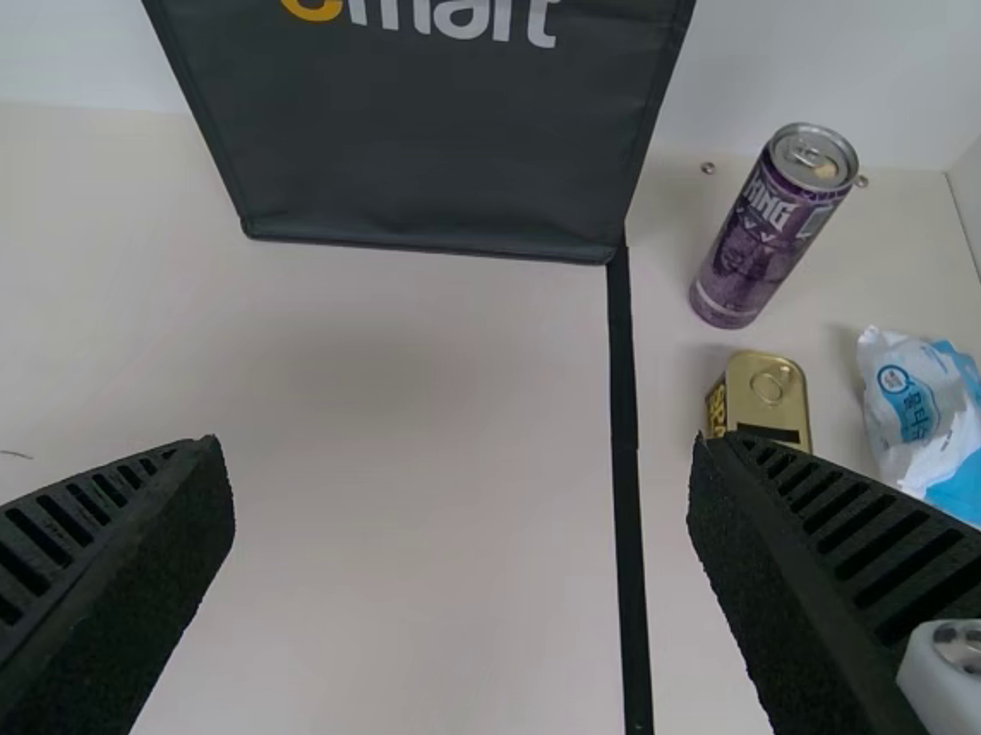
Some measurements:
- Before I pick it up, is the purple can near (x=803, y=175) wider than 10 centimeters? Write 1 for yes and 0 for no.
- 0
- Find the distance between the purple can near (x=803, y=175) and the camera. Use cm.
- Around 39.3 centimeters
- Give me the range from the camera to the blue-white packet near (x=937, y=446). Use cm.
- Around 41.9 centimeters
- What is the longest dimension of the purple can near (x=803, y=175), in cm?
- Around 15.3 centimeters
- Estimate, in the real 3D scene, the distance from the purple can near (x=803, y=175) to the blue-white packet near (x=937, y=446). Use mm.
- Around 189 millimeters
